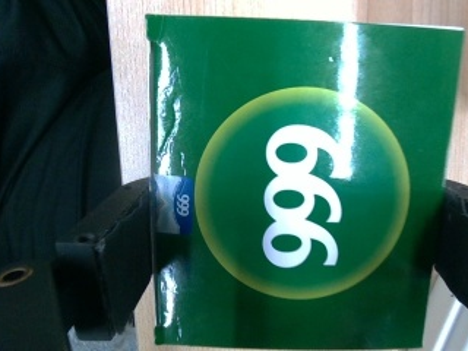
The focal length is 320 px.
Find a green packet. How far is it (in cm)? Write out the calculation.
Pixel: (303, 106)
Endpoints: (152, 179), (442, 190)
Size in pixels = √((442 - 152)² + (190 - 179)²) = 290 px
Physical size ≈ 6.7 cm
Distance from the camera = focal length · physical size / size in pixels = 320 · 6.7 / 290 = 7.4 cm
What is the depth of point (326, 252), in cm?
7.5
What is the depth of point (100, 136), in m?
0.26
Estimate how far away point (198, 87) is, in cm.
6.8
